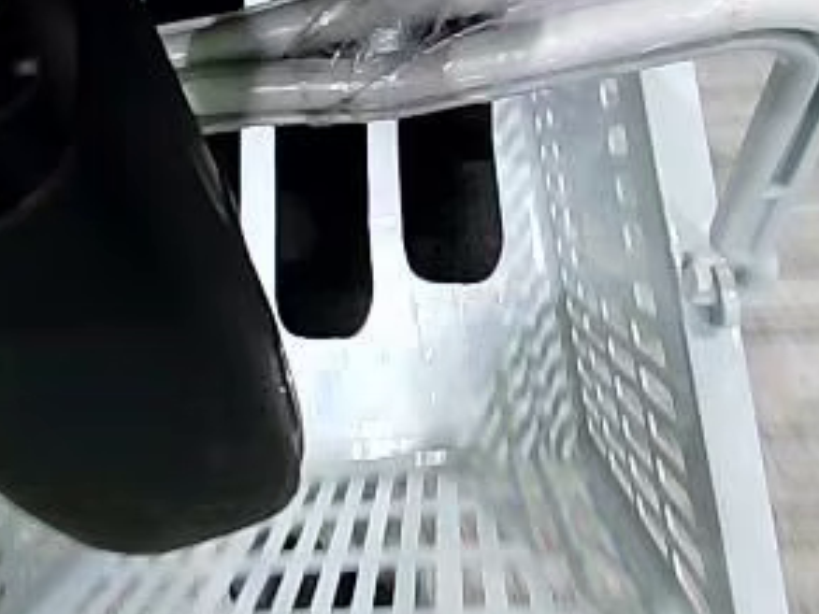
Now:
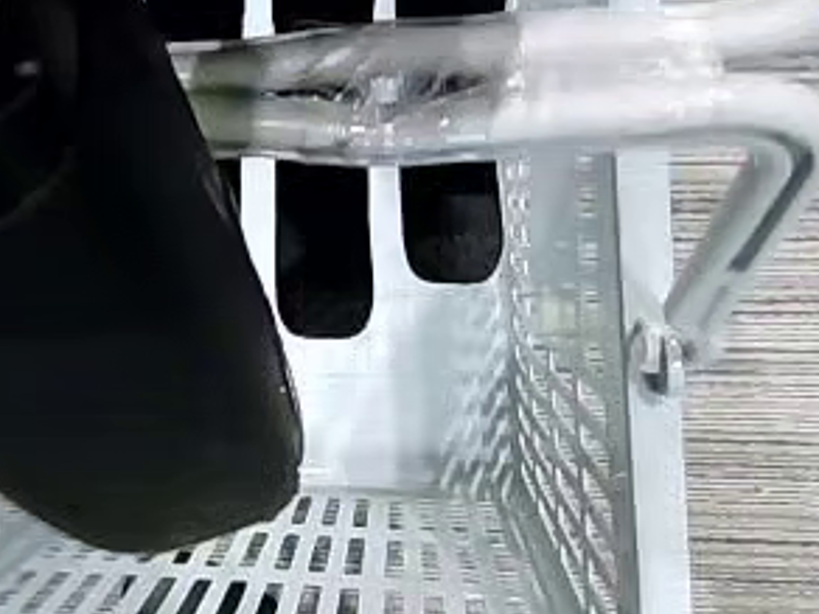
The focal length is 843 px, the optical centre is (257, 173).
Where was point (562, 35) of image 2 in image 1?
moved
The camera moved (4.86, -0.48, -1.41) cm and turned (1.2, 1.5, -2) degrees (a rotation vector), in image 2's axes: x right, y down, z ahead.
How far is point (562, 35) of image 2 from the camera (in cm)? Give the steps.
Match in image 1: it moved, so can't triangulate
Estimated depth ≈ 8.5 cm
